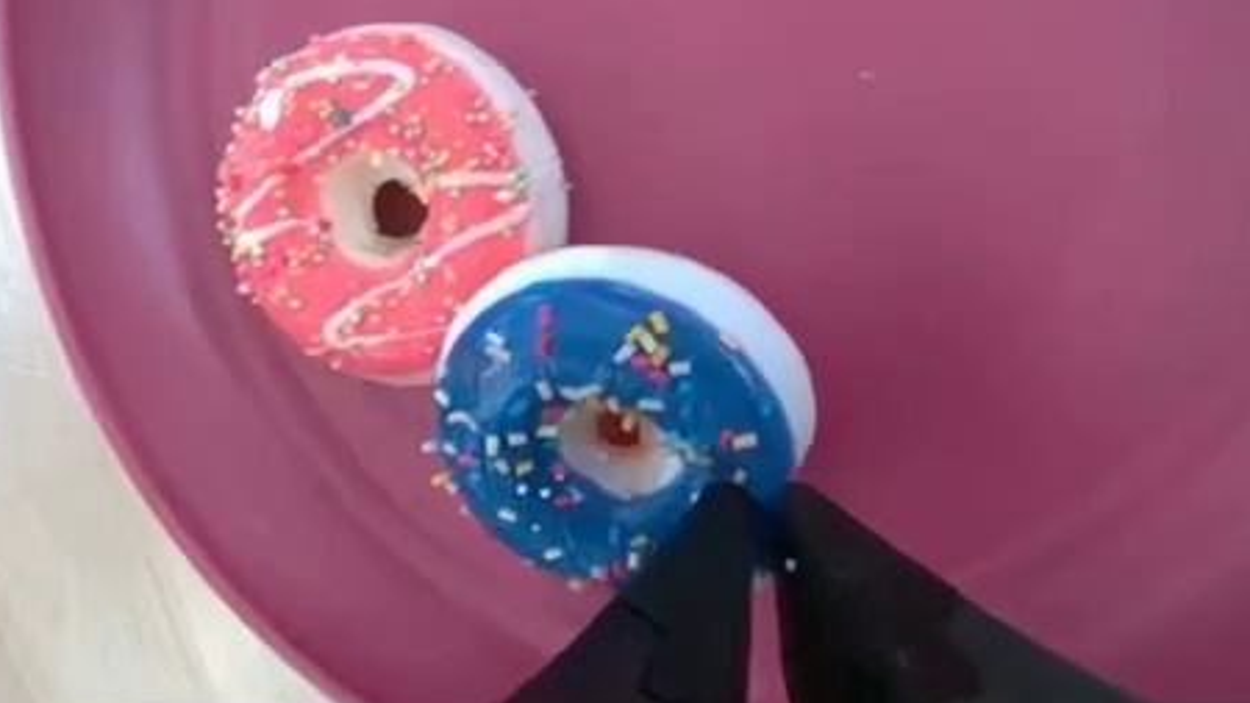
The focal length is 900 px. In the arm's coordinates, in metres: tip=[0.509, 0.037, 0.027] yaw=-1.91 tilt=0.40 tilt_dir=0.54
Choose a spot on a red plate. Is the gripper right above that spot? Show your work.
Red plate: pixel (1104, 143)
Where the gripper would land: (793, 498)
Offset right in the picture ≈ 0.039 m
Offset up in the picture ≈ 0.049 m
Picture right, in the arm's axes = (cos(yaw), sin(yaw)) = (cos(-1.91), sin(-1.91)) = (-0.333, -0.943)
Picture up, in the arm's axes = (-sin(yaw), cos(yaw)) = (0.943, -0.333)
Move = offset right × picture right + offset up × picture up = 0.039 × (-0.333, -0.943) + 0.049 × (0.943, -0.333) = (0.033, -0.053) m
Goal = tip + move = (0.509, 0.037) + (0.033, -0.053) = (0.542, -0.016) m
Length of the move = √(0.033² + (-0.053)²) = 0.062 m
Lined up (within 0.02 m)? 0.062 ≥ 0.02, so no
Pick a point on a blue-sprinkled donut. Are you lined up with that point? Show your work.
Blue-sprinkled donut: pixel (623, 393)
Where the gripper would land: (793, 498)
Offset right in the picture ≈ -0.015 m
Offset up in the picture ≈ 0.019 m
Picture right, in the arm's axes = (cos(yaw), sin(yaw)) = (cos(-1.91), sin(-1.91)) = (-0.333, -0.943)
Picture up, in the arm's axes = (-sin(yaw), cos(yaw)) = (0.943, -0.333)
Move = offset right × picture right + offset up × picture up = -0.015 × (-0.333, -0.943) + 0.019 × (0.943, -0.333) = (0.023, 0.008) m
Goal = tip + move = (0.509, 0.037) + (0.023, 0.008) = (0.532, 0.045) m
Length of the move = √(0.023² + 0.008²) = 0.024 m
Lined up (within 0.02 m)? 0.024 ≥ 0.02, so no
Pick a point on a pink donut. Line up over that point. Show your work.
Pink donut: pixel (387, 170)
Where the gripper would land: (793, 498)
Offset right in the picture ≈ -0.054 m
Offset up in the picture ≈ 0.047 m
Picture right, in the arm's axes = (cos(yaw), sin(yaw)) = (cos(-1.91), sin(-1.91)) = (-0.333, -0.943)
Picture up, in the arm's axes = (-sin(yaw), cos(yaw)) = (0.943, -0.333)
Move = offset right × picture right + offset up × picture up = -0.054 × (-0.333, -0.943) + 0.047 × (0.943, -0.333) = (0.062, 0.035) m
Goal = tip + move = (0.509, 0.037) + (0.062, 0.035) = (0.571, 0.072) m
Length of the move = √(0.062² + 0.035²) = 0.071 m
Lined up before moving (within 0.02 m)? 0.071 ≥ 0.02, so no
